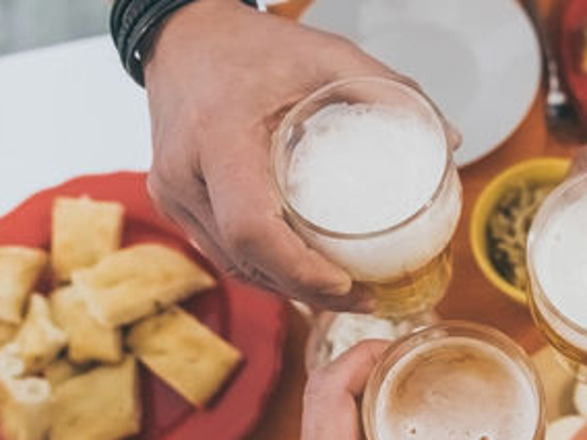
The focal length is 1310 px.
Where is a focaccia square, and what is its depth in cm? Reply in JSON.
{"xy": [139, 284], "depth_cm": 75.5}
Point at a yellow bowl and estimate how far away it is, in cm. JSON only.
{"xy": [490, 203], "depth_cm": 77.7}
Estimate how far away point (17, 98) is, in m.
0.85
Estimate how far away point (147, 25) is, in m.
0.66
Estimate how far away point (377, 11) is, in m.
0.84
